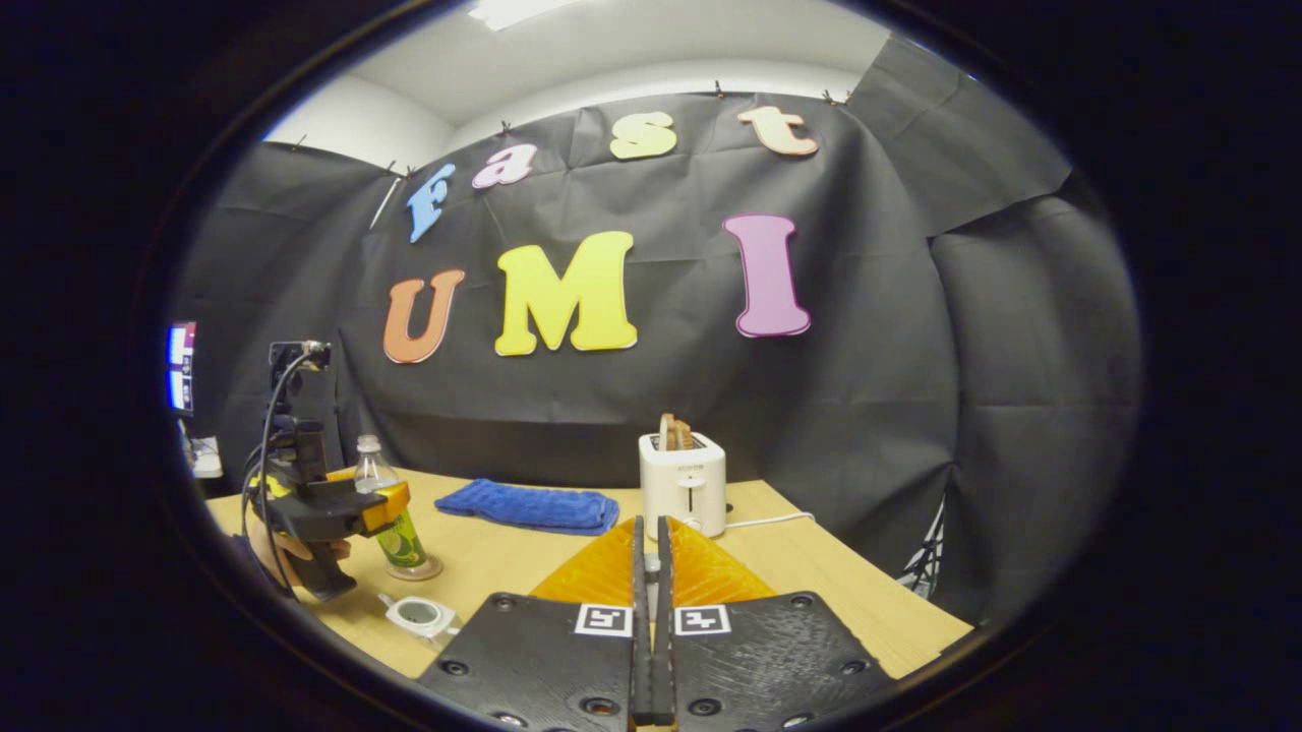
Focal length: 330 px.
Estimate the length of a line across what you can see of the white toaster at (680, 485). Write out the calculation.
Actual span ≈ 11.6 cm
Opposite edges: (641, 487), (726, 484)
Span in the image = sqrt((726 - 641)^2 + (487 - 484)^2) = 85 px
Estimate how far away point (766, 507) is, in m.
0.500
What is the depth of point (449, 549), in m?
0.349
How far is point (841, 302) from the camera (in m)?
0.552
